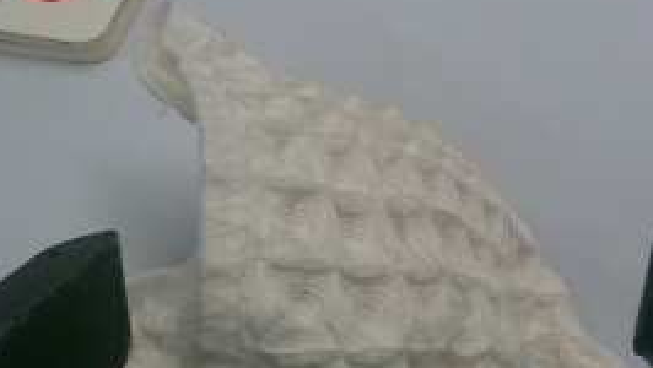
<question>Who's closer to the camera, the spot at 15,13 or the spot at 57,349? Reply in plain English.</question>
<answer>Of the spot at 15,13 and the spot at 57,349, the lower depth value goes to the spot at 57,349.</answer>
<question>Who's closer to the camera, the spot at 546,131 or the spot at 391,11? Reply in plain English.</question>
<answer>Of the spot at 546,131 and the spot at 391,11, the lower depth value goes to the spot at 546,131.</answer>
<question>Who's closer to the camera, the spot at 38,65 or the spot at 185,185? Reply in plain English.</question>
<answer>Of the spot at 38,65 and the spot at 185,185, the lower depth value goes to the spot at 185,185.</answer>
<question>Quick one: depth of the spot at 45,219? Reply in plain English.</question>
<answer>The photo places the spot at 45,219 at a depth of 16.4 cm.</answer>
